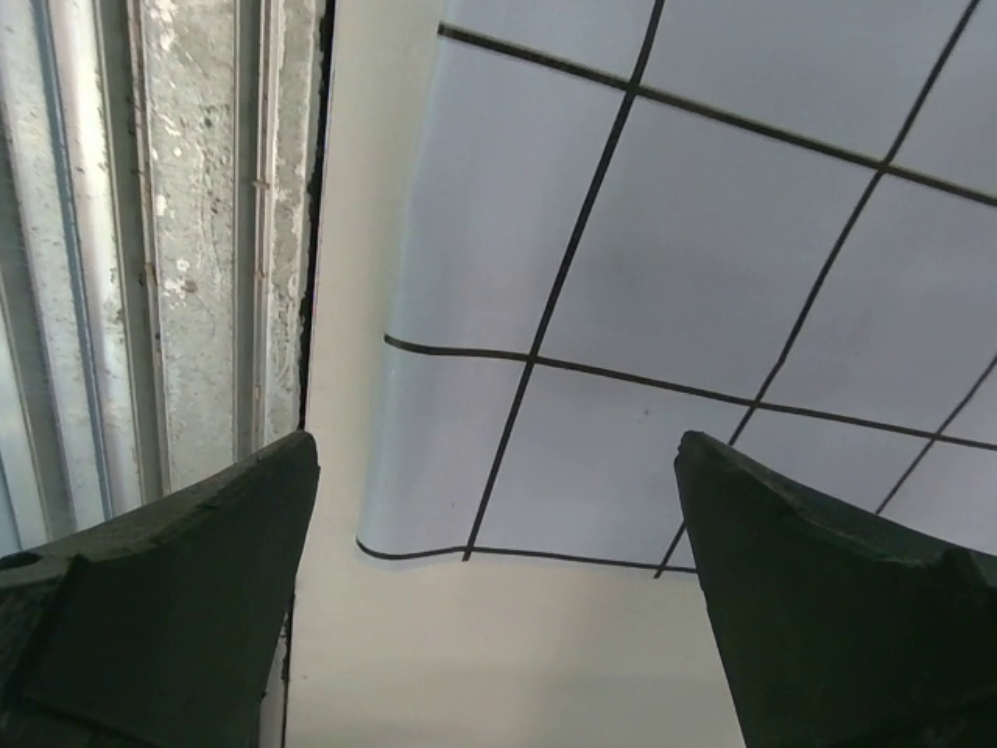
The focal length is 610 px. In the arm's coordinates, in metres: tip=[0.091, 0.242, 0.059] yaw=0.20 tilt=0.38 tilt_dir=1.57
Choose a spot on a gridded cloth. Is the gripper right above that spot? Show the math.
Gridded cloth: at (708, 217)
Going straight down, the gripper lands at: (483, 349)
Gap right in the picture ≈ 0.066 m
Gap up in the picture ≈ 0.041 m
Picture right, in the arm's axes = (cos(yaw), sin(yaw)) = (cos(0.20), sin(0.20)) = (0.980, 0.199)
Picture up, in the arm's axes = (-sin(yaw), cos(yaw)) = (-0.199, 0.980)
Move = gap right * picture right + gap up * picture up = 0.066 * (0.980, 0.199) + 0.041 * (-0.199, 0.980) = (0.057, 0.053) m
Goal = tip + move = (0.091, 0.242) + (0.057, 0.053) = (0.148, 0.295) m
Length of the move = sqrt(0.057^2 + 0.053^2) = 0.078 m
Lined up (within 0.02 m)? 0.078 >= 0.02, so no
